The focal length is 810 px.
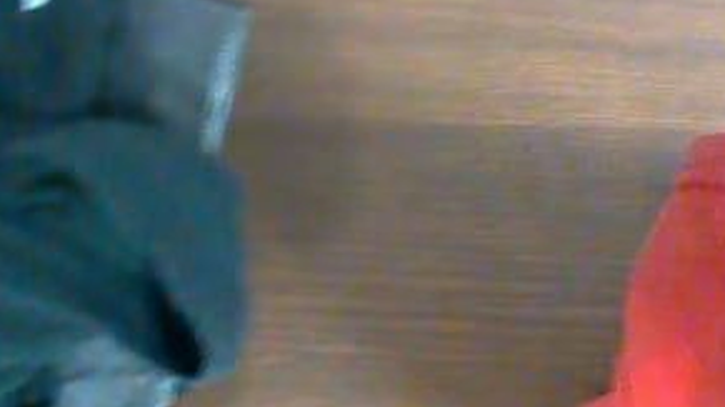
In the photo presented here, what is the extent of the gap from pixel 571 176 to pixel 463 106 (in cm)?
5.6

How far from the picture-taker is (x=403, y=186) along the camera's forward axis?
34.9cm

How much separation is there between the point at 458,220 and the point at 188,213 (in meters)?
0.144

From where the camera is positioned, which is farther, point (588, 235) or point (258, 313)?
point (588, 235)

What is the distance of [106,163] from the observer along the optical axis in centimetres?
22.7

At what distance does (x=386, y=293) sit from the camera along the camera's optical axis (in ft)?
1.094

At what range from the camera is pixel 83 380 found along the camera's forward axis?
0.247 metres

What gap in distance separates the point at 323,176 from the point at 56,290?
15.2cm

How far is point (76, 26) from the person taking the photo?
25.7cm

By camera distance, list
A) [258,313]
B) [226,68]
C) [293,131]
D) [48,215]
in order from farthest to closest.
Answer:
[293,131] → [258,313] → [226,68] → [48,215]

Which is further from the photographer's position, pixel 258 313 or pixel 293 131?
pixel 293 131

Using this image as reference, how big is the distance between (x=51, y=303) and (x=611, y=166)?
0.253 m

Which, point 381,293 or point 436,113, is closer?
point 381,293

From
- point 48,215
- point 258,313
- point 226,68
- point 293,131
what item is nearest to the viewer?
point 48,215

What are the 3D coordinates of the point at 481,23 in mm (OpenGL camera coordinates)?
(52, 80, -380)

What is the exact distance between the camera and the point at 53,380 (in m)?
0.244

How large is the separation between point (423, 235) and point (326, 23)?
10.3 cm

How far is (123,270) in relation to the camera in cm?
22.4

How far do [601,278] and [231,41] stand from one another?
18.3 centimetres

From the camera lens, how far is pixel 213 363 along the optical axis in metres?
0.226

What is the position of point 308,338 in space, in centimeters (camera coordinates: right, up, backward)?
(-2.2, -5.4, -32.2)

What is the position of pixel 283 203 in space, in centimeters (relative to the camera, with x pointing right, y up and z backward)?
(-3.3, 0.0, -33.8)

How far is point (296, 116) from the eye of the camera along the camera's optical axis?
1.151 ft
